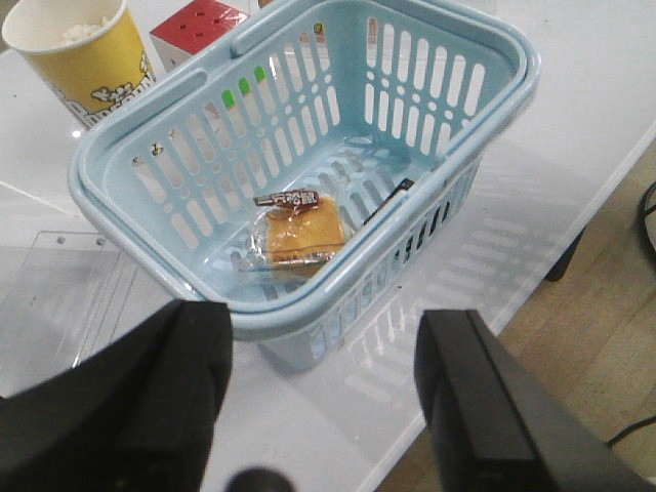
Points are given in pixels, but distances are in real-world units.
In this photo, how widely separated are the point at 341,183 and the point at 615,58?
376 mm

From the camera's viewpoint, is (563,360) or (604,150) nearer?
(604,150)

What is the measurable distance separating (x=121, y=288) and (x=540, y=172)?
1.473 feet

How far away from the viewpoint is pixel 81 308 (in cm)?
50.0

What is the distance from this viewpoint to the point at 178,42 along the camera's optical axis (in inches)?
22.42

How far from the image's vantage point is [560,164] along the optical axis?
0.54 metres

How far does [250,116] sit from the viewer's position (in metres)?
0.47

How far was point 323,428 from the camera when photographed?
41.3cm

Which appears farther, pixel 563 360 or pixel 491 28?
pixel 563 360

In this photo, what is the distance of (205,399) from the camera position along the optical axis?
89 mm

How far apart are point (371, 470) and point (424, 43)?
377 millimetres

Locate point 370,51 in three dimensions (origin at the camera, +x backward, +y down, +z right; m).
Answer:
(-0.499, -0.170, 0.041)

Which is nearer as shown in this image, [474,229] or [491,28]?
[491,28]

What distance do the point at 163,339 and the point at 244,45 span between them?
0.38m

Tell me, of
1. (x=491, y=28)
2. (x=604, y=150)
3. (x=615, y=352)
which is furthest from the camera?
(x=615, y=352)

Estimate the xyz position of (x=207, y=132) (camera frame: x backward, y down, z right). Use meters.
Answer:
(-0.438, -0.079, -0.106)

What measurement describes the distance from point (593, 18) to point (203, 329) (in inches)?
28.79

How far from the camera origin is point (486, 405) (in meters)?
0.08

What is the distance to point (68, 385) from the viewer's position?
7.7cm

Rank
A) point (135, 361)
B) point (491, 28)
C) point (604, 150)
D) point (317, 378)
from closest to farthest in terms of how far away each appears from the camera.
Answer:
point (135, 361) < point (491, 28) < point (317, 378) < point (604, 150)

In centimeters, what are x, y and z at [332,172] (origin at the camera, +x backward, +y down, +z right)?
(-55.4, -5.6, 0.4)

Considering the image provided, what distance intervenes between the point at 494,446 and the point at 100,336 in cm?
48.0

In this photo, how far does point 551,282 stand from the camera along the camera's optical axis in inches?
50.61
